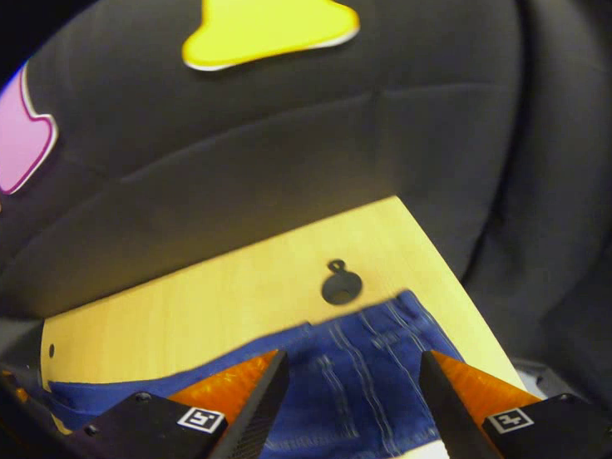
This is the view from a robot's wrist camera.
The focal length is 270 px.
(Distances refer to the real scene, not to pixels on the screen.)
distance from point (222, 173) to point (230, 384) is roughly 0.251 m
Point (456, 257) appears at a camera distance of 0.550 m.
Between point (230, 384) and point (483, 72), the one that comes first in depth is point (230, 384).
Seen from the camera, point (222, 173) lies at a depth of 0.291 m.
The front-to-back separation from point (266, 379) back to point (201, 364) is 0.180 m.
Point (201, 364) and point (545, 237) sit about 0.617 m from each other.
